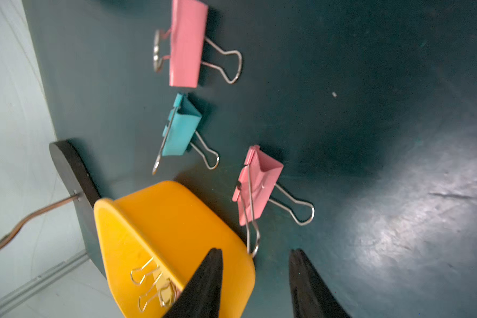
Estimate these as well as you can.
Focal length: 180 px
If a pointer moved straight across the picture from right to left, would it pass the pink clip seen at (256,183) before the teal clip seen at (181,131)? yes
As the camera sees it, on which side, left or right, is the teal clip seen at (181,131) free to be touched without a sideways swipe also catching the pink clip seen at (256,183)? left
